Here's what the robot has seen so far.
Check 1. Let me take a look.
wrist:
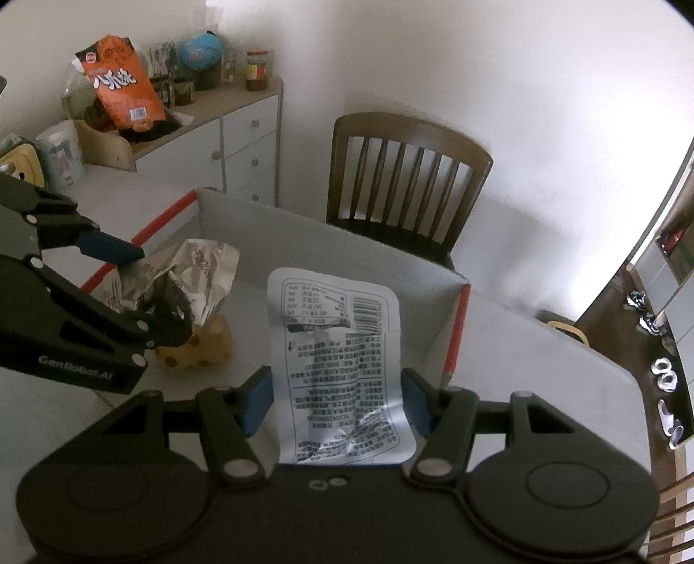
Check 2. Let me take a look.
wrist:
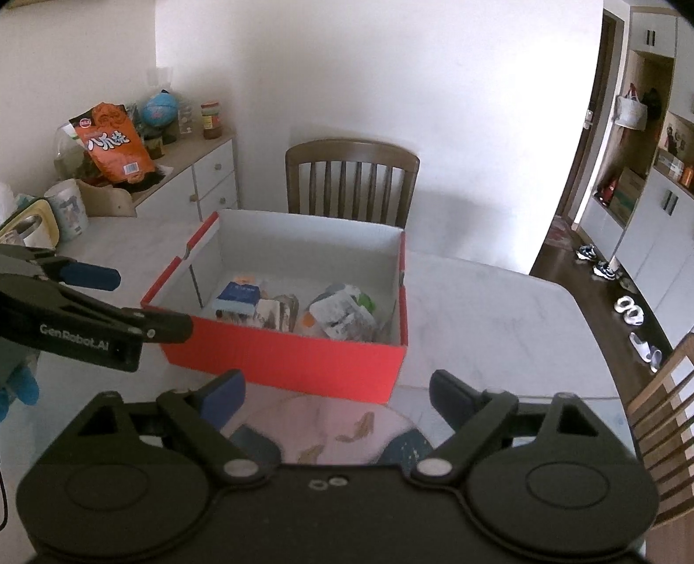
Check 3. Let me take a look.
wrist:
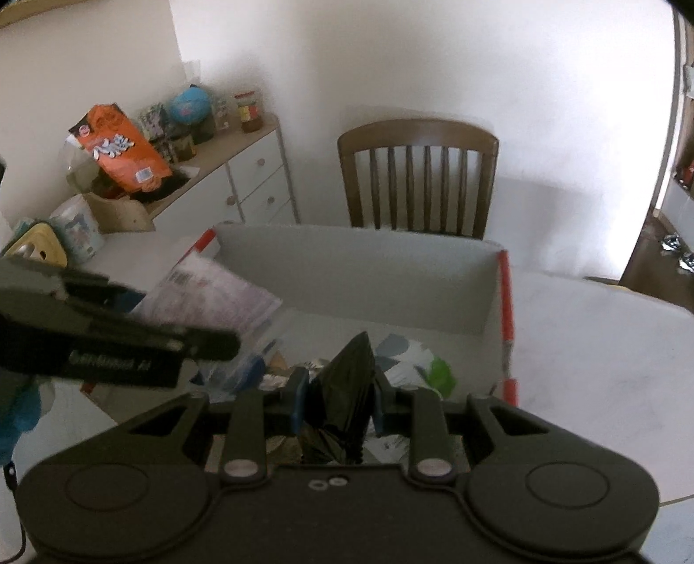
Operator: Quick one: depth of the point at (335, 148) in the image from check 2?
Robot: ~104.4 cm
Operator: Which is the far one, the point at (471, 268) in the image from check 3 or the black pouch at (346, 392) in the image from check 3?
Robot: the point at (471, 268) in the image from check 3
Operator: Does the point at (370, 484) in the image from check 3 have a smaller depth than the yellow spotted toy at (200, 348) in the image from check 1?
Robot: yep
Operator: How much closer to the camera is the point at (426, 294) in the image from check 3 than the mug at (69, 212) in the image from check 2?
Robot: 24.6 cm
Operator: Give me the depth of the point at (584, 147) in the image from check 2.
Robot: ~220.1 cm
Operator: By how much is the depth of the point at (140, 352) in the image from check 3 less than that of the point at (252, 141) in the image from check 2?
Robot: 103.3 cm
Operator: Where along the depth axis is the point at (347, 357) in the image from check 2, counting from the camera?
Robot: ~30.1 cm
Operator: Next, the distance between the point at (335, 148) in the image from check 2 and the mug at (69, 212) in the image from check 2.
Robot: ~83.0 cm
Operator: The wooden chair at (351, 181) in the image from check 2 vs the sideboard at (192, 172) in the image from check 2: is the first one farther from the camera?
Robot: yep
